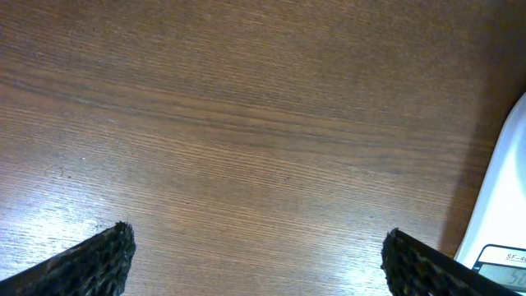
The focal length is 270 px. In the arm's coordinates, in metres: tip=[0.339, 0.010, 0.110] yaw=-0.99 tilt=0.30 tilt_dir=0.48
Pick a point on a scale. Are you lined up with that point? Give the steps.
Scale: at (491, 249)
Spot straight below the gripper: (257, 167)
Error right in the picture ≈ 0.188 m
Error up in the picture ≈ -0.062 m
Picture right, in the arm's axes = (cos(yaw), sin(yaw)) = (cos(-0.99), sin(-0.99)) = (0.549, -0.836)
Picture up, in the arm's axes = (-sin(yaw), cos(yaw)) = (0.836, 0.549)
Move = error right × picture right + error up × picture up = 0.188 × (0.549, -0.836) + (-0.062) × (0.836, 0.549) = (0.051, -0.191) m
New position = tip + move = (0.339, 0.010) + (0.051, -0.191) = (0.390, -0.181) m
Distance to move = √(0.051² + (-0.191)²) = 0.198 m
Lined up (within 0.02 m)? 0.198 ≥ 0.02, so no
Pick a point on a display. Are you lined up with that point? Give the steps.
Display: at (508, 275)
Spot straight below the gripper: (257, 167)
Error right in the picture ≈ 0.209 m
Error up in the picture ≈ -0.088 m
Picture right, in the arm's axes = (cos(yaw), sin(yaw)) = (cos(-0.99), sin(-0.99)) = (0.549, -0.836)
Picture up, in the arm's axes = (-sin(yaw), cos(yaw)) = (0.836, 0.549)
Move = error right × picture right + error up × picture up = 0.209 × (0.549, -0.836) + (-0.088) × (0.836, 0.549) = (0.041, -0.223) m
New position = tip + move = (0.339, 0.010) + (0.041, -0.223) = (0.380, -0.213) m
Distance to move = √(0.041² + (-0.223)²) = 0.227 m
Lined up (within 0.02 m)? 0.227 ≥ 0.02, so no
